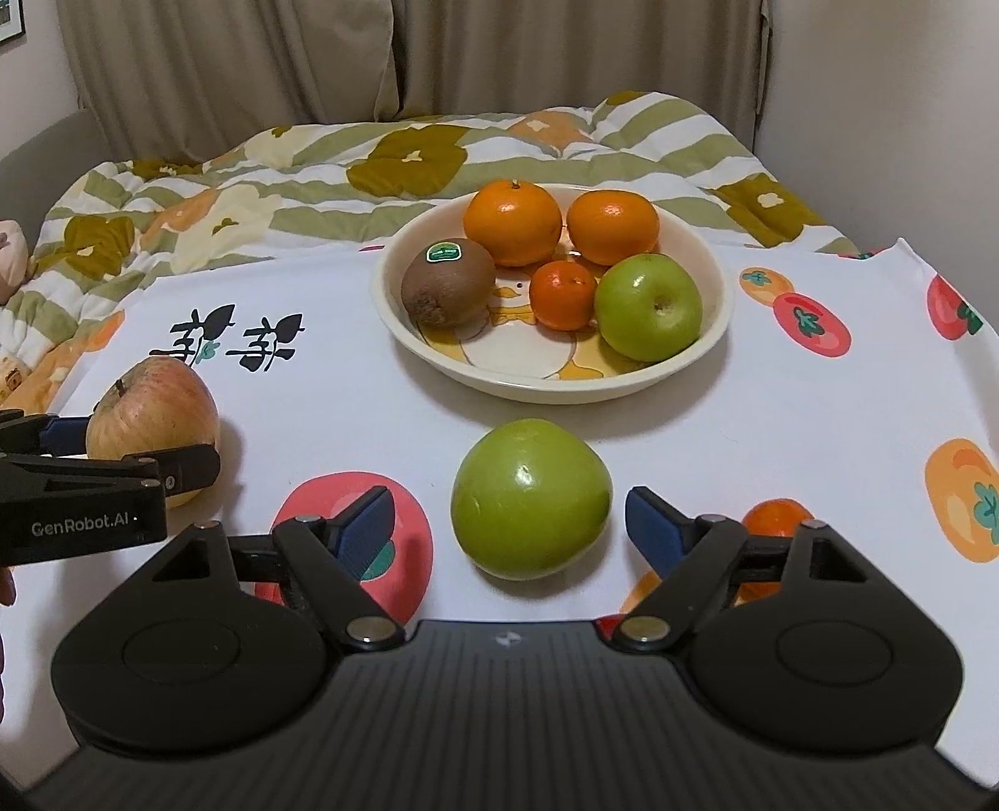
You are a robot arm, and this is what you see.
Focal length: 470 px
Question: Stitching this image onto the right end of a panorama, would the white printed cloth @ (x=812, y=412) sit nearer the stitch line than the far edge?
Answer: No.

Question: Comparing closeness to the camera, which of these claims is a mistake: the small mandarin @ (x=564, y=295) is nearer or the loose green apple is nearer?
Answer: The small mandarin is nearer.

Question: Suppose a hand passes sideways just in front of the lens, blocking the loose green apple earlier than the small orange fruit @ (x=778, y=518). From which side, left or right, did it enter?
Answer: Left.

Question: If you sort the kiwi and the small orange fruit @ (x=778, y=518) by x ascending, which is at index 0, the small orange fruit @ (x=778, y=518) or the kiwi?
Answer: The kiwi.

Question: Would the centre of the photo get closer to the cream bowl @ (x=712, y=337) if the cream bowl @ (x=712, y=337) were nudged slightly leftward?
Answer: Yes.

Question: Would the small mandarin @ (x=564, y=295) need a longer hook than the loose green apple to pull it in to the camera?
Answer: Yes.

